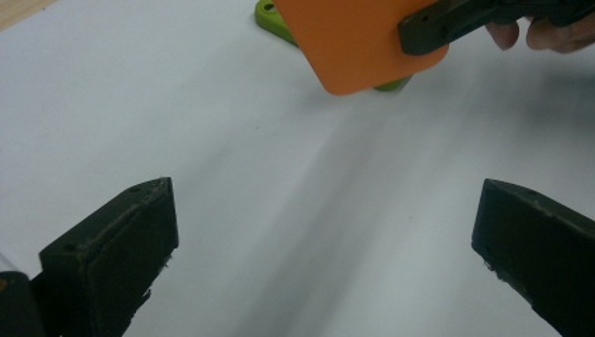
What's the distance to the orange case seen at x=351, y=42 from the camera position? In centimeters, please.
16.4 cm

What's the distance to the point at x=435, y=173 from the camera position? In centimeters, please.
22.0 cm

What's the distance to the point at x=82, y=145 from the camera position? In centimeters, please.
21.5 cm

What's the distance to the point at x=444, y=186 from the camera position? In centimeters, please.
21.5 cm

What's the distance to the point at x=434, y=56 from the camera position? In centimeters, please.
17.3 cm

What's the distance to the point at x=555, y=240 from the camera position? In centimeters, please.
6.6 cm

